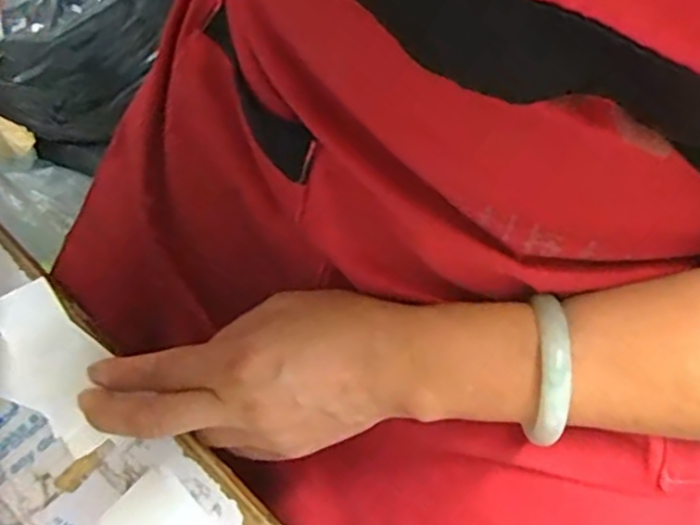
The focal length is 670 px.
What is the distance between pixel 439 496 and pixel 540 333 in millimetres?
136

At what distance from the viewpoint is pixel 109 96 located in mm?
950

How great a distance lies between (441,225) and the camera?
0.949 ft

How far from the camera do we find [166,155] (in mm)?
393

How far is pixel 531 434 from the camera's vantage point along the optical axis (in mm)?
301

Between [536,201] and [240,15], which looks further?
[240,15]

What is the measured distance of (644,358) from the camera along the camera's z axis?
0.271 metres

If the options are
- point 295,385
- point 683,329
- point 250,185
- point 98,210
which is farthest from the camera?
point 98,210

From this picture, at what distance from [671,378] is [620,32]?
0.492 ft

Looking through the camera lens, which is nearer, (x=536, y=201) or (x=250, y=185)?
(x=536, y=201)

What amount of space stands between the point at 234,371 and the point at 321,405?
0.043 m

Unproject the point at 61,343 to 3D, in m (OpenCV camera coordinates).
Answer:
(-0.140, 0.040, 0.334)

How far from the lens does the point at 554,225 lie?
27.8 cm

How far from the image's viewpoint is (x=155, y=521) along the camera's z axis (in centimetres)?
30.2

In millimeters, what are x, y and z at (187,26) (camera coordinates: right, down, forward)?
(-93, -135, 396)

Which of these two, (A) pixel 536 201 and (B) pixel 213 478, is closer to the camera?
(A) pixel 536 201

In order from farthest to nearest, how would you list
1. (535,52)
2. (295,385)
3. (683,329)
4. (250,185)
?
(250,185) → (295,385) → (683,329) → (535,52)

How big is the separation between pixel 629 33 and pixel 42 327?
0.290 m

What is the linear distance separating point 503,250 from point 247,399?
13.0cm

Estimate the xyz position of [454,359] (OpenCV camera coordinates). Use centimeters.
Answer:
(4.8, 4.4, 29.9)

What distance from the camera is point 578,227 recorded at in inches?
10.88

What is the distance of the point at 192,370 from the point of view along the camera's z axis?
0.302m

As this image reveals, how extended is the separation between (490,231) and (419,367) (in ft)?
0.232
